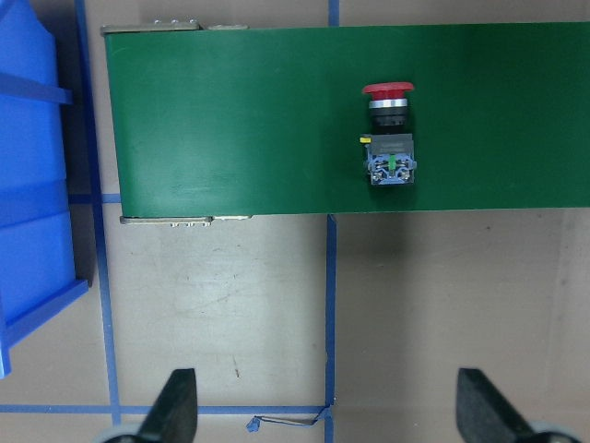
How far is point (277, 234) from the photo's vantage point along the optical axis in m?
0.44

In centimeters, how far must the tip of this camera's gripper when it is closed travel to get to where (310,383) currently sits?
33.5

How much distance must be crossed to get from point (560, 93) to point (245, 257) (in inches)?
12.63

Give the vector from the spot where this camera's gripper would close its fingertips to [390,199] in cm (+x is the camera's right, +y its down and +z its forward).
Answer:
(6.7, -7.7, 20.3)

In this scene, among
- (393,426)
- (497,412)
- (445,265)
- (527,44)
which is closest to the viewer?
(497,412)

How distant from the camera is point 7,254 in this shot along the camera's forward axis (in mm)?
339

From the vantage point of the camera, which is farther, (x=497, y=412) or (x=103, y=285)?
(x=103, y=285)

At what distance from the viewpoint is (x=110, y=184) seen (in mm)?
434

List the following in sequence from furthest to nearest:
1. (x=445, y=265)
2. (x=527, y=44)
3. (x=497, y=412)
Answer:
(x=445, y=265) > (x=527, y=44) > (x=497, y=412)

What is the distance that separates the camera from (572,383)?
0.47 metres

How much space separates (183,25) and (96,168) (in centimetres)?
17.7

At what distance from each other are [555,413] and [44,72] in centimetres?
63.2

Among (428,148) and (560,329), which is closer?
(428,148)

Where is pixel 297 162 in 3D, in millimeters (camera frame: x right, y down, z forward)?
(0, -51, 361)

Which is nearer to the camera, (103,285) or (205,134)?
(205,134)

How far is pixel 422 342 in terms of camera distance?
464 millimetres

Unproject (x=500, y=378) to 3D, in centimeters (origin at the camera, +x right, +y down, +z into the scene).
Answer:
(22.4, 17.2, 47.1)

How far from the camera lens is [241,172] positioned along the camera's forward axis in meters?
0.36

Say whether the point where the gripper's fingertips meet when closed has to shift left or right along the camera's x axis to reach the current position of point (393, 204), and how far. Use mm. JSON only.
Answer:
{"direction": "right", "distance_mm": 69}

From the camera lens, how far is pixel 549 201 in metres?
0.36

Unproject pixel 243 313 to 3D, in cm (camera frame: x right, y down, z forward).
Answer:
(-5.7, 9.7, 45.9)

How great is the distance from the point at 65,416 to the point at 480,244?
495 millimetres

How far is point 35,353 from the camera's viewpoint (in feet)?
1.54

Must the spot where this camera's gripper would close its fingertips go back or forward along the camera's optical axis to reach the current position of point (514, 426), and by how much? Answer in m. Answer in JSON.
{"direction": "back", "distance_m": 0.050}

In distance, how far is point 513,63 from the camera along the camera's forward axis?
34.6 cm

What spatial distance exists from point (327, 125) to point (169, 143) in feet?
0.44

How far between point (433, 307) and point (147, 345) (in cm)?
31.3
